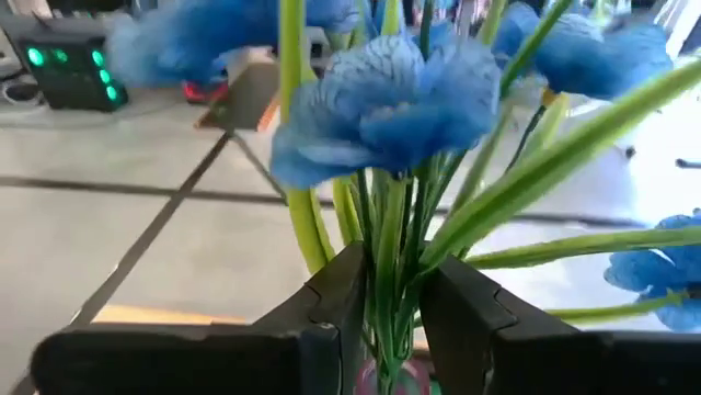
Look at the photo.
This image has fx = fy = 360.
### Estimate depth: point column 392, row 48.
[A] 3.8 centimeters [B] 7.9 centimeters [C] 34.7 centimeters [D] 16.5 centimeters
[B] 7.9 centimeters

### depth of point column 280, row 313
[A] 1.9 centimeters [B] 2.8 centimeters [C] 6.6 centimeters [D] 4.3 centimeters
[C] 6.6 centimeters

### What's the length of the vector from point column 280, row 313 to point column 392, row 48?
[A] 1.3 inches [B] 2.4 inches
[B] 2.4 inches

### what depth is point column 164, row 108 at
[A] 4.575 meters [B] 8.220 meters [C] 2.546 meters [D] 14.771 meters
[C] 2.546 meters

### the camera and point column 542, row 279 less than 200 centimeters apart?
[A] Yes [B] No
[A] Yes

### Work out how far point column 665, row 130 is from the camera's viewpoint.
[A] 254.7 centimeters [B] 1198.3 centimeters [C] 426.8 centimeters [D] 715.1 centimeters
[A] 254.7 centimeters

